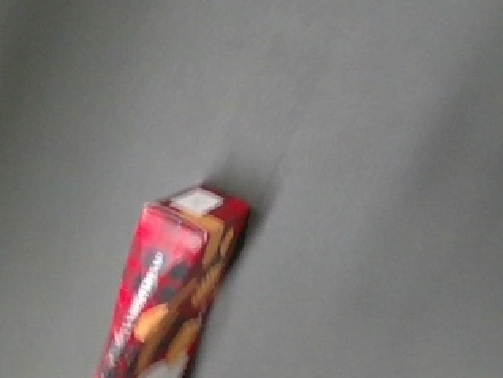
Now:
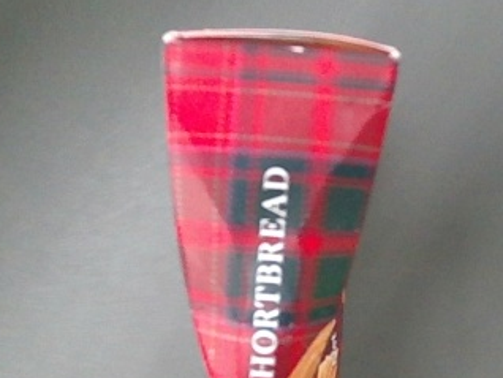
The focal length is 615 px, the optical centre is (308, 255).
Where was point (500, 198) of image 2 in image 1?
[429, 99]
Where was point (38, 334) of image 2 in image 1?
[95, 278]
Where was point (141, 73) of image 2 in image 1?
[120, 63]
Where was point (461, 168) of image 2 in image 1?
[389, 80]
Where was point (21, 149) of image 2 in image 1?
[51, 142]
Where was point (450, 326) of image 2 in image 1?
[409, 217]
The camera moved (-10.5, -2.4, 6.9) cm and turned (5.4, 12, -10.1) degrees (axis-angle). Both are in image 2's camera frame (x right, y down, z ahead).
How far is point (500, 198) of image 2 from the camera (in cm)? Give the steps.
Match in image 1: (429, 99)
Lens distortion: small
Without the rotation = (429, 99) rotated by (-5.4, -12, 10.1) degrees = (318, 174)
Shift in x = 318 − 500 = -182 px
Pixels from centre = 318 − 308 = 10 px
Depth = (focal length × move right − pixels from centre × move ahead) ÷ shift = (615 × (-10.5) − 10 × 6.9) ÷ (-182) = (-6457.5 − 69) ÷ (-182) = -6526.5 ÷ (-182) = 35.9 cm
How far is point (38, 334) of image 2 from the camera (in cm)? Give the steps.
Match in image 1: (95, 278)
Lens distortion: small
Without the rotation = (95, 278) rotated by (-5.4, -12, 10.1) degrees = (-70, 288)
Shift in x = -70 − 38 = -108 px
Pixels from centre = -70 − 308 = -378 px
Depth = (focal length × move right − pixels from centre × move ahead) ÷ shift = (615 × (-10.5) − (-378) × 6.9) ÷ (-108) = (-6457.5 − (-2608.2)) ÷ (-108) = -3849.3 ÷ (-108) = 35.6 cm
